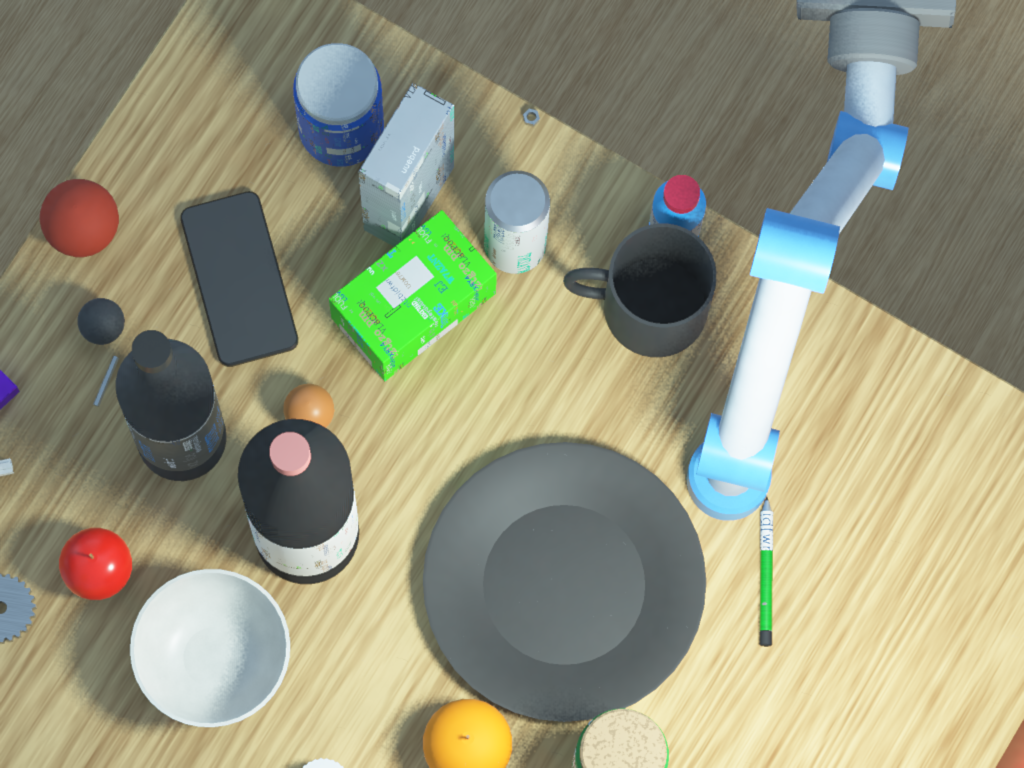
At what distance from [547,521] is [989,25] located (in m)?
1.057

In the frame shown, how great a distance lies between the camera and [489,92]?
2.989m

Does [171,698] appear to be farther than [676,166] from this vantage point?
No

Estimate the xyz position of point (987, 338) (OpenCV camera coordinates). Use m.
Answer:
(0.498, -0.048, 3.610)

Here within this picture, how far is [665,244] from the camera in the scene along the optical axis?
2907mm

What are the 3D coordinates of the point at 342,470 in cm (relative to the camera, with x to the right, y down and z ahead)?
(-13.1, 6.7, 265.7)

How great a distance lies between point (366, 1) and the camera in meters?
3.688

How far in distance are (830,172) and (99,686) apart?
739 millimetres

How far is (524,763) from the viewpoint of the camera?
285.0 cm

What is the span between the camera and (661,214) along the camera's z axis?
288.0cm

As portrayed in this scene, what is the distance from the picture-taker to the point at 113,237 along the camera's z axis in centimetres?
292.1

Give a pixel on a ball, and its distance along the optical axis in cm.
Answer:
[79,218], 288.8 cm

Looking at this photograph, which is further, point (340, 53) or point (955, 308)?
point (955, 308)

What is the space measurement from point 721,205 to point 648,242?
75.3 centimetres

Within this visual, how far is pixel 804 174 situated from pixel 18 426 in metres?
1.067

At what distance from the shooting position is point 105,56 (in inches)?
144.44

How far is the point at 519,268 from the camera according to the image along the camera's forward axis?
2.931 metres

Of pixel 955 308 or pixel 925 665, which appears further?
pixel 955 308
